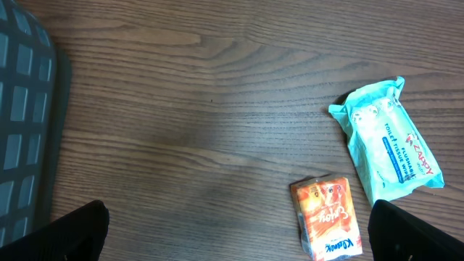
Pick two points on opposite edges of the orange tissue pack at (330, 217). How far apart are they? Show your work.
True size: about 5.3 cm
Endpoints: (299, 224), (354, 213)
Apparent size = sqrt((354 - 299)^2 + (224 - 213)^2) = 56 px
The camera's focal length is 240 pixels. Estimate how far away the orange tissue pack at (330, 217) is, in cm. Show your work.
Distance = focal length * true size / apparent size = 240 * 5.3 / 56 = 22.7 cm
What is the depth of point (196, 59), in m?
0.254
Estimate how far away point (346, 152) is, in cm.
25.4
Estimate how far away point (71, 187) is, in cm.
24.9
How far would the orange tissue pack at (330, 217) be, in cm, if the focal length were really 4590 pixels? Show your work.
Distance = focal length * true size / apparent size = 4590 * 5.3 / 56 = 434.4 cm
